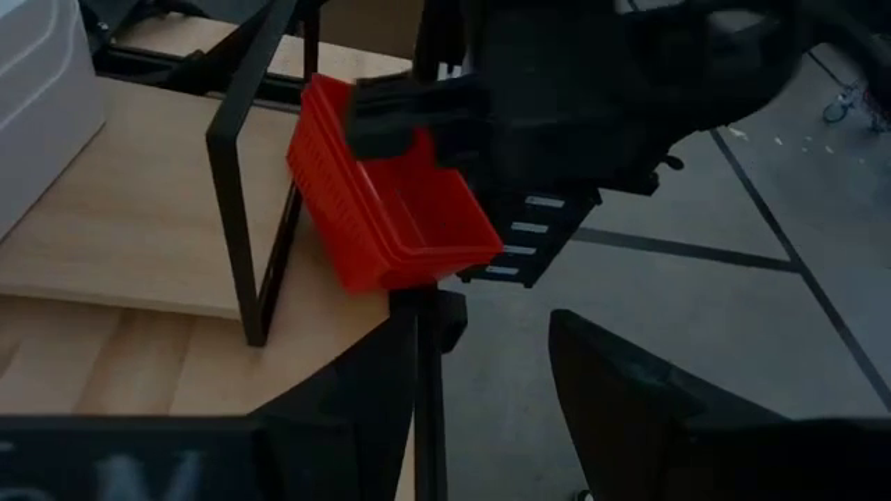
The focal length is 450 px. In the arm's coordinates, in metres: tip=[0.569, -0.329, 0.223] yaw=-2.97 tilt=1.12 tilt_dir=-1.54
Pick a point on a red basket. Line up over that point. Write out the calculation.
Red basket: at (404, 210)
Going straight down, the gripper lands: below the picture
Gap right in the picture ≈ -0.003 m
Gap up in the picture ≈ 0.237 m
Picture right, in the arm's axes = (cos(yaw), sin(yaw)) = (cos(-2.97), sin(-2.97)) = (-0.985, -0.171)
Picture up, in the arm's axes = (-sin(yaw), cos(yaw)) = (0.171, -0.985)
Move = gap right · picture right + gap up · picture up = -0.003 · (-0.985, -0.171) + 0.237 · (0.171, -0.985) = (0.043, -0.233) m
New position = tip + move = (0.569, -0.329) + (0.043, -0.233) = (0.612, -0.562) m
Length of the move = √(0.043² + (-0.233)²) = 0.237 m
Already lined up (within 0.02 m)? 0.237 ≥ 0.02, so no
